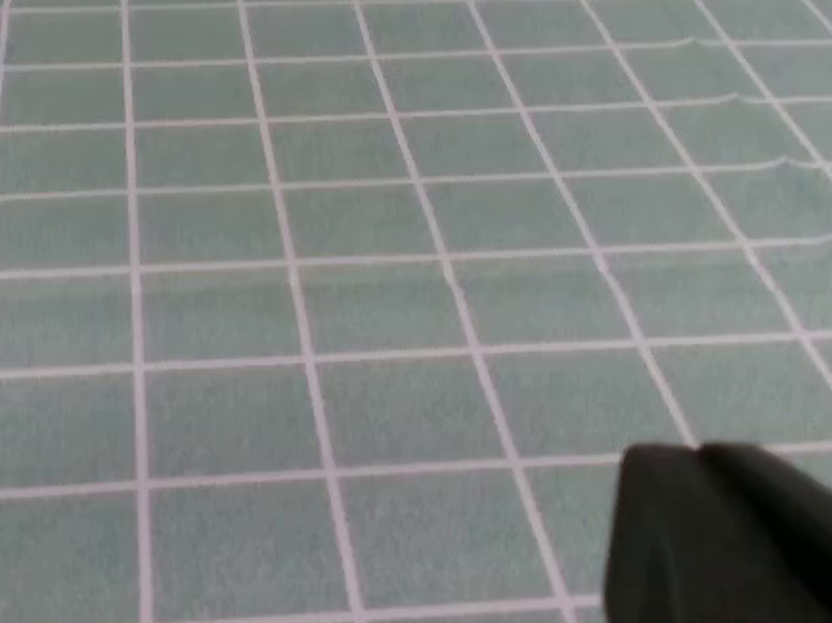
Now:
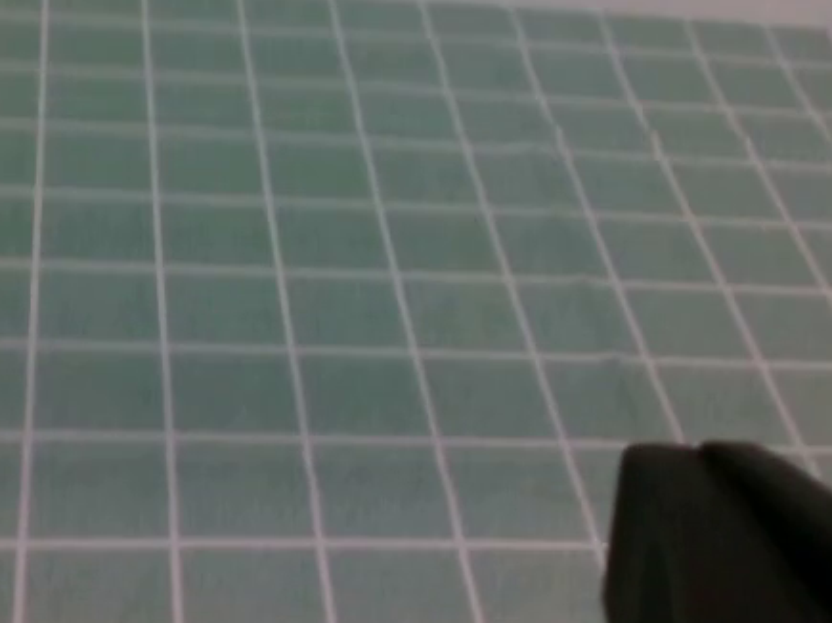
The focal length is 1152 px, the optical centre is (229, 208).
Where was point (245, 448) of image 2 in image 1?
[377, 269]
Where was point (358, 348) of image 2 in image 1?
[491, 175]
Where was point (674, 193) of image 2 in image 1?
[821, 20]
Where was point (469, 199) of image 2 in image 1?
[593, 40]
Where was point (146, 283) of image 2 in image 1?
[248, 134]
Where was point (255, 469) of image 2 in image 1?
[390, 287]
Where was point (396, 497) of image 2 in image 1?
[556, 305]
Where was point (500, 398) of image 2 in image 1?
[660, 209]
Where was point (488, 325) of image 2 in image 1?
[635, 146]
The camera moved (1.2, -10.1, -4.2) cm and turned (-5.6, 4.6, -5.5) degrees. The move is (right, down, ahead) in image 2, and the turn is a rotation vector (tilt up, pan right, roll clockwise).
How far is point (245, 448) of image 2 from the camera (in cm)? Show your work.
Match in image 1: (377, 269)
Lens distortion: small
Corrected for the turn = (377, 269) rotated by (5.6, -4.6, 5.5) degrees = (283, 166)
Parallax in y = 166 - 448 = -282 px
Pixels from centre = 166 - 208 = -42 px
Depth = (focal length * move down - pixels from centre * move ahead) / parallax = (1152 * (-10.1) - (-42) * (-4.2)) / (-282) = (-11635.2 - 176.4) / (-282) = -11811.6 / (-282) = 41.9 cm
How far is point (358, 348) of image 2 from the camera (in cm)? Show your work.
Match in image 1: (491, 175)
Lens distortion: small
Corrected for the turn = (491, 175) rotated by (5.6, -4.6, 5.5) degrees = (404, 84)
Parallax in y = 84 - 348 = -264 px
Pixels from centre = 84 - 208 = -124 px
Depth = (focal length * move down - pixels from centre * move ahead) / parallax = (1152 * (-10.1) - (-124) * (-4.2)) / (-264) = (-11635.2 - 520.8) / (-264) = -12156 / (-264) = 46.0 cm
